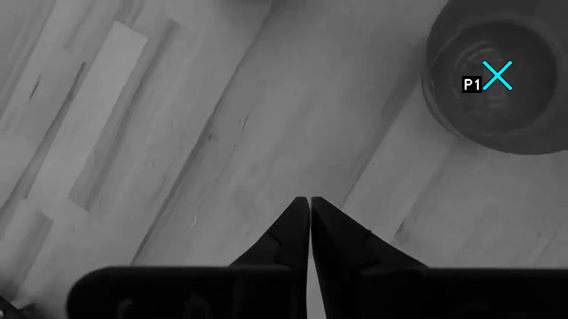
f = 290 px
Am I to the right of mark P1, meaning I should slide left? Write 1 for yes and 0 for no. 0
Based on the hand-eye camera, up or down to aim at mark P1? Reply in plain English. In my own camera frame, to point at mark P1 I have to go up.
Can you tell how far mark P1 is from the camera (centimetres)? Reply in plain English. Seen from the camera, mark P1 lies at a depth of 21.9 centimeters.
